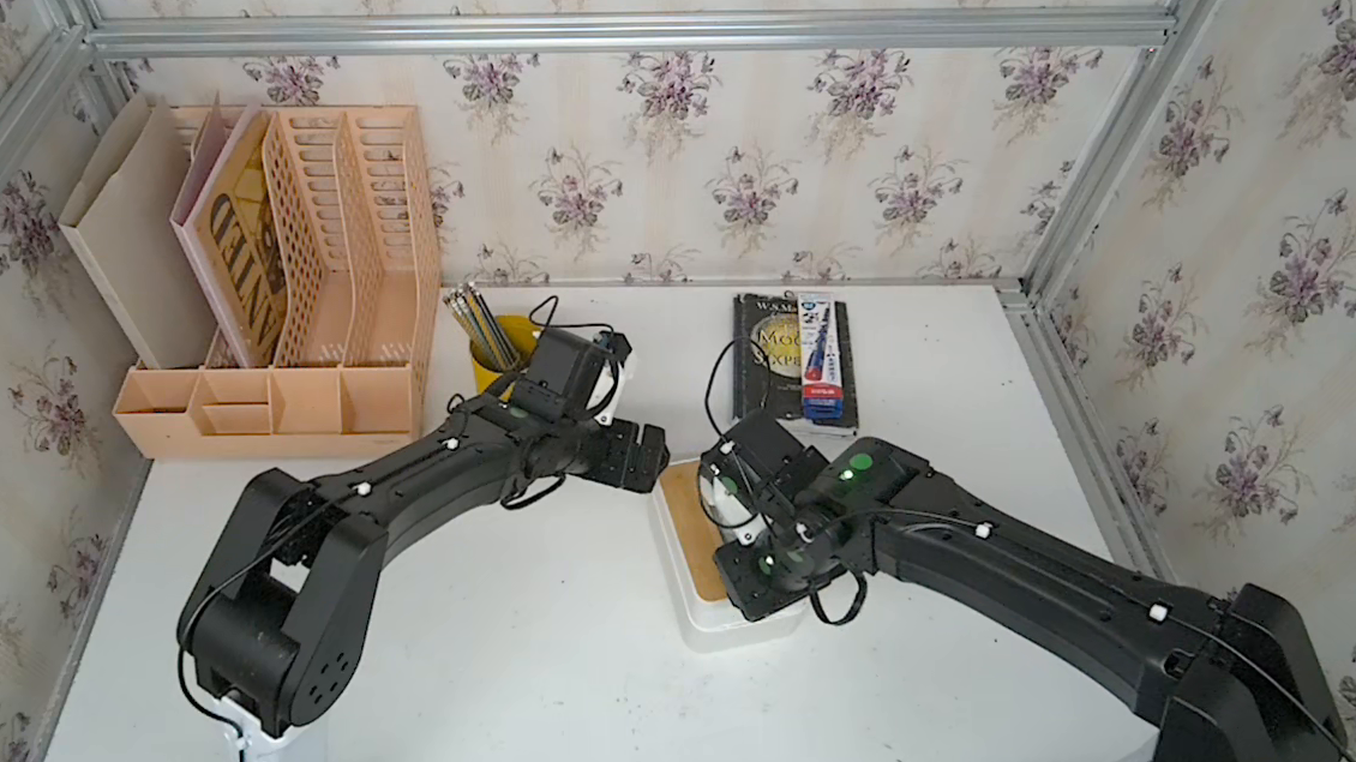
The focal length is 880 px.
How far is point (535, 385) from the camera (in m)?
0.752
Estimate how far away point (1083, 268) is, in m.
1.202
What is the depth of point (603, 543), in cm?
96.9
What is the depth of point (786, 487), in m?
0.641
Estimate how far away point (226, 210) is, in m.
0.934
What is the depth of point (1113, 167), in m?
1.097
